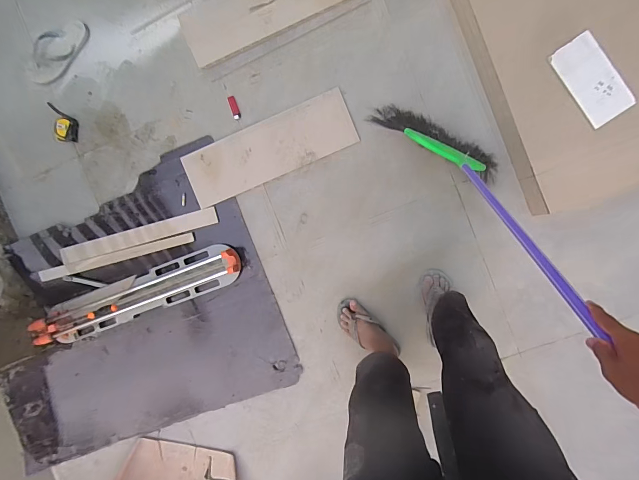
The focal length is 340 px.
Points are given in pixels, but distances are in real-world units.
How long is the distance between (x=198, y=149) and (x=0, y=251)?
0.778 metres

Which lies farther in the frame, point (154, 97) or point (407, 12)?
point (154, 97)

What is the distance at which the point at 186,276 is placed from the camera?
1172 mm

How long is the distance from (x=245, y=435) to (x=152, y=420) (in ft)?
1.125

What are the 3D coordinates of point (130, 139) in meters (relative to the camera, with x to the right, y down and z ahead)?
(-0.662, -0.351, 1.199)

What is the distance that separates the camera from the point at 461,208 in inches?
42.55

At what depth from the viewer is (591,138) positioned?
0.965 m

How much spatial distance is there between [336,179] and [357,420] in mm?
709

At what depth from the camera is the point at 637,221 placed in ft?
3.338

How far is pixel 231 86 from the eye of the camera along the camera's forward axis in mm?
1153

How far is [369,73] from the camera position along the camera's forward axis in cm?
109.7

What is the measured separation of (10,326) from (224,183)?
31.08 inches

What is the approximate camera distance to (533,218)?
1054 millimetres

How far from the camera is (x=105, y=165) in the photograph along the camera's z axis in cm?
123.3

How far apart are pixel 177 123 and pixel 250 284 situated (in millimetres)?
609

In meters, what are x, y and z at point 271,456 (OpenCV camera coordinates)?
(-0.165, 0.753, 1.184)

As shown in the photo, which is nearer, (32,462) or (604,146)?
(604,146)

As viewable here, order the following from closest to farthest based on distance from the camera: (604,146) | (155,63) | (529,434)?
(529,434), (604,146), (155,63)

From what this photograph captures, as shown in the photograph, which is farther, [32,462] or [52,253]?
[52,253]

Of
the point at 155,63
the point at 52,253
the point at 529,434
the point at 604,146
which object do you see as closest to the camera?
the point at 529,434

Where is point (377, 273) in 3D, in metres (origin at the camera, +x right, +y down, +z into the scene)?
(0.195, 0.113, 1.131)

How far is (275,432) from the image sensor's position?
118.4 cm

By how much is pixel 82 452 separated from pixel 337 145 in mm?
1431
